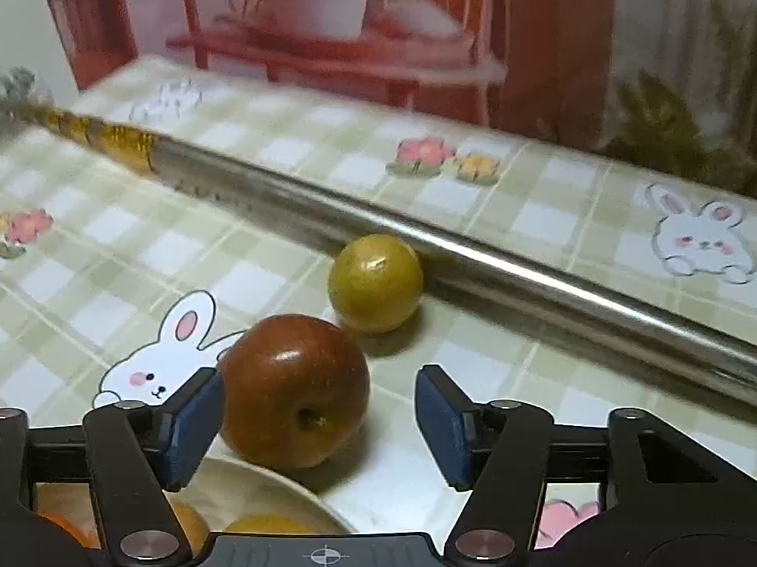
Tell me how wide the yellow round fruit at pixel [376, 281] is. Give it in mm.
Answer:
46 mm
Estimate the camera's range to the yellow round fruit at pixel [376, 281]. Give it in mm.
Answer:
270 mm
